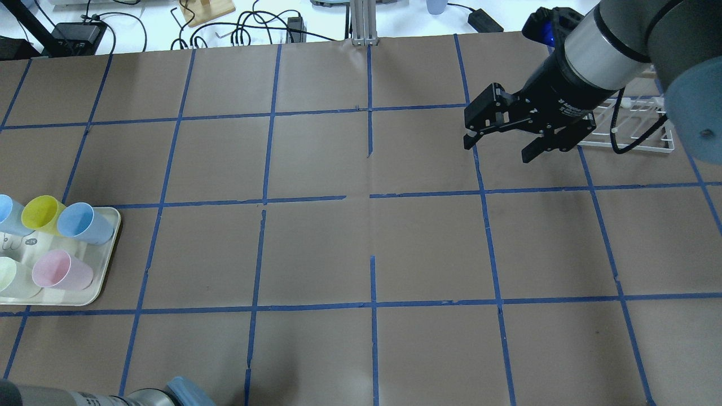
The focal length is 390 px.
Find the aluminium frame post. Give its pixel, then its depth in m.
(364, 12), 0.974 m
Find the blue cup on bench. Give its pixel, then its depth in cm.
(435, 7), 119.0 cm
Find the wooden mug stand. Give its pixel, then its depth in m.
(203, 10), 1.259 m
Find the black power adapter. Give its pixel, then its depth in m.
(68, 39), 1.226 m
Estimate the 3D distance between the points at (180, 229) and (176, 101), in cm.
37.0
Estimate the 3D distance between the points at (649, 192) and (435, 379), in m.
0.615
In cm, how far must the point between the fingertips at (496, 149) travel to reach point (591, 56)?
19.6
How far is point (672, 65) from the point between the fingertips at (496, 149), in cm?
27.4
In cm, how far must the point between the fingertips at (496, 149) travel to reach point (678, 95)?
28.0
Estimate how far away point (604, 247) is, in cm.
80.8
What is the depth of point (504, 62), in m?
1.021
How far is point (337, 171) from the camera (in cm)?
91.1
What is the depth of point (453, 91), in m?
0.989
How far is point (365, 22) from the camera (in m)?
0.999
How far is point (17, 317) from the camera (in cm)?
81.2
